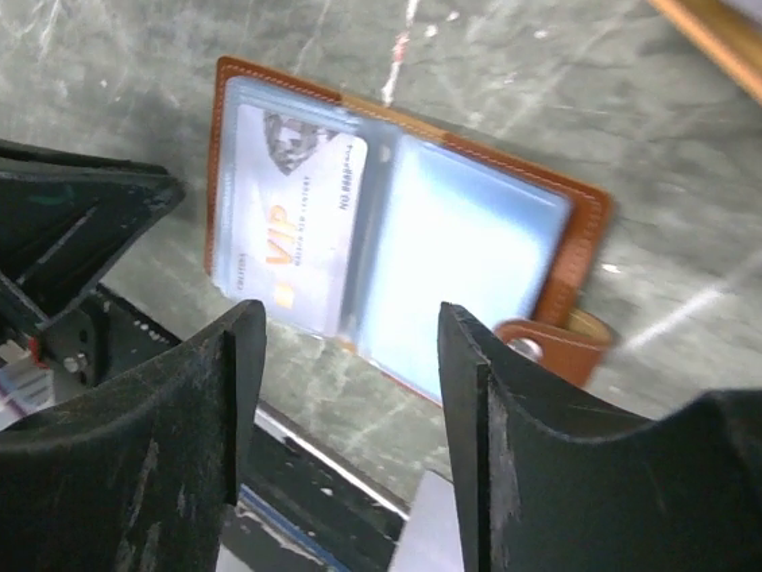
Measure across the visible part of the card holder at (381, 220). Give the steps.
True span ≈ 16.8 cm
Edge pixels: (209, 175), (607, 329)
Apparent span = √((607 - 209)² + (329 - 175)²) = 427 px
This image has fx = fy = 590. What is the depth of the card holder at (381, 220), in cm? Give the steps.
Depth = focal length · true span / apparent span = 590 · 16.8 / 427 = 23.2 cm
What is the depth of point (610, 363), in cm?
19.6
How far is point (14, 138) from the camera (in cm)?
33.9
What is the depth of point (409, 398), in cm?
24.6
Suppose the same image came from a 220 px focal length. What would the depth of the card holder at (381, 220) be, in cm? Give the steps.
Depth = focal length · true span / apparent span = 220 · 16.8 / 427 = 8.7 cm
